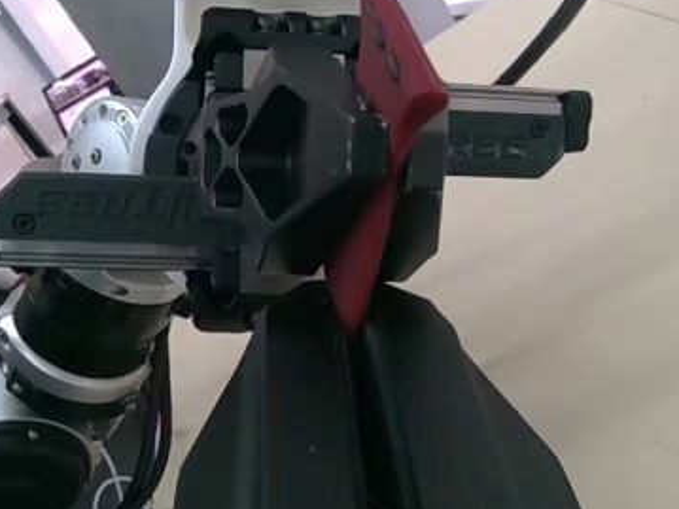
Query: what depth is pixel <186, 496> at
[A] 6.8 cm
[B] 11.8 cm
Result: A
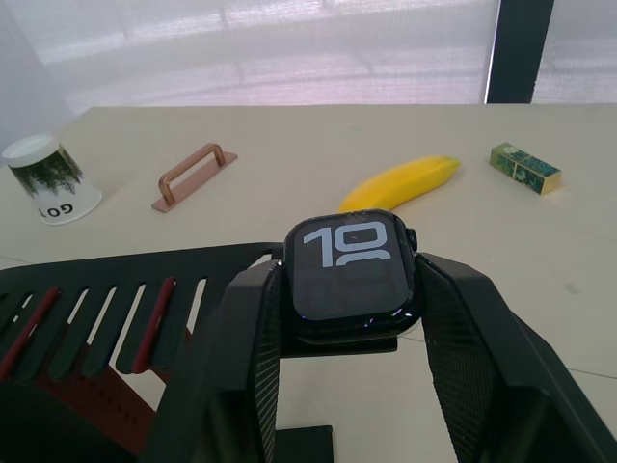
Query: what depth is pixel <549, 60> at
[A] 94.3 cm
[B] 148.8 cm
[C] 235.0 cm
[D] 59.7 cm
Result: D
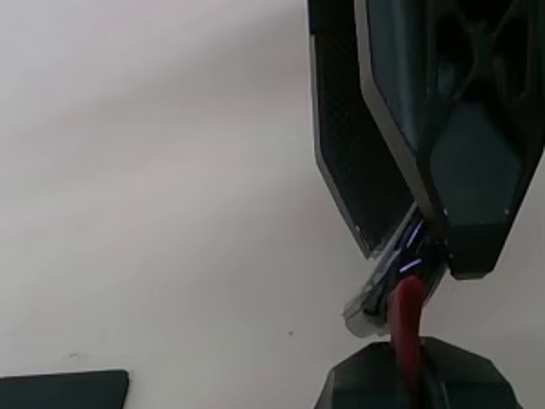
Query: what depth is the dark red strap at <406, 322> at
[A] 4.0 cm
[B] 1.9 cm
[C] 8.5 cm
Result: C
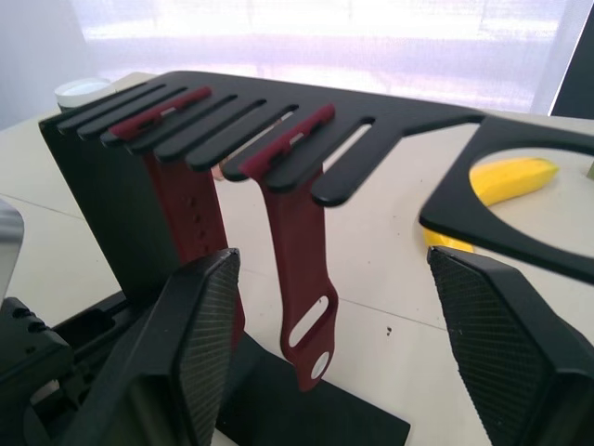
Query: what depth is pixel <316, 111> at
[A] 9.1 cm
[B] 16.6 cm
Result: A
